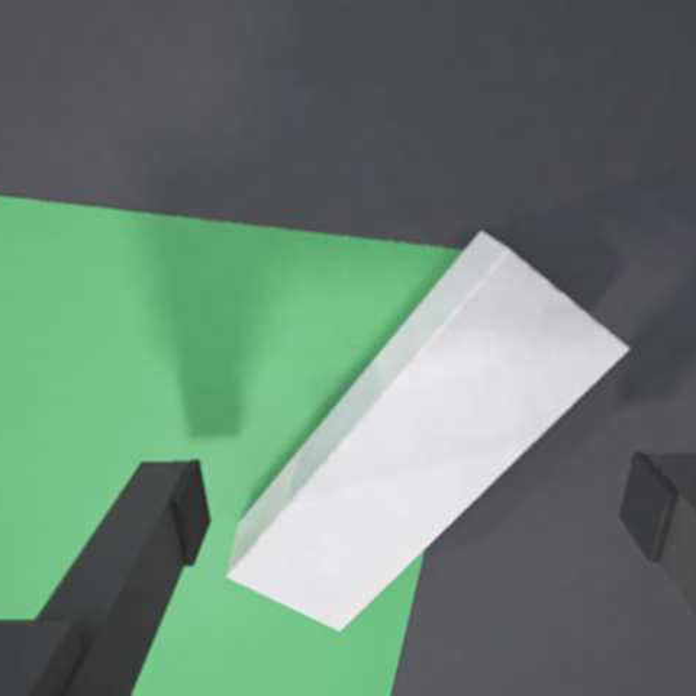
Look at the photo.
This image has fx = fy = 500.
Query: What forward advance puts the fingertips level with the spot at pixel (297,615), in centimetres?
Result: About 2.0 centimetres.
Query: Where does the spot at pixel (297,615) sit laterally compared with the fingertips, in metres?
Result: Left: 0.033 metres.
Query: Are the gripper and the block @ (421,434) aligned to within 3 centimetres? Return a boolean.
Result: True
